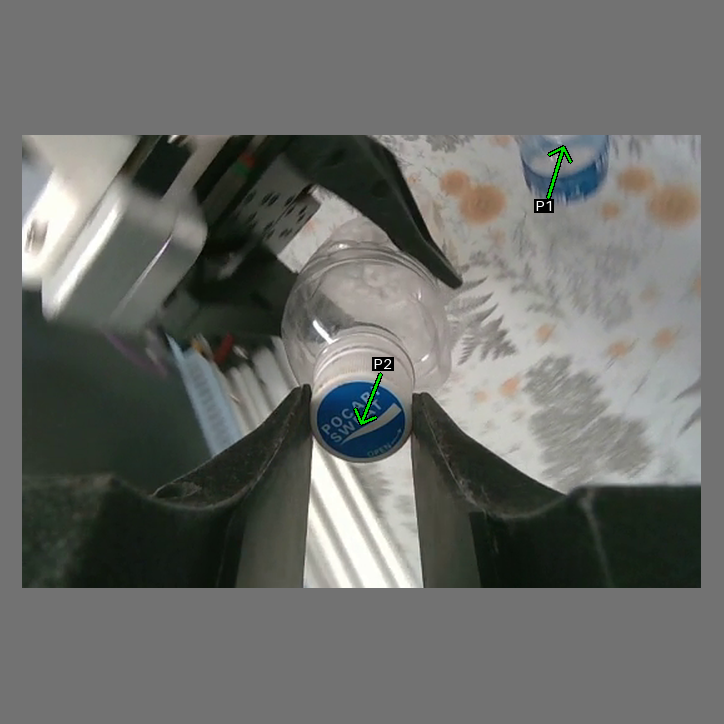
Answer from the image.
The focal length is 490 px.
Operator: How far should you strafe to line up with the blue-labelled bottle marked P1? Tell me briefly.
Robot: About 14.2 centimeters to the right, I think.
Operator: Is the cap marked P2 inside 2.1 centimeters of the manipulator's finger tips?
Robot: no
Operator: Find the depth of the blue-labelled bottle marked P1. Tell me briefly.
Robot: Estimated at 35.5 centimeters.
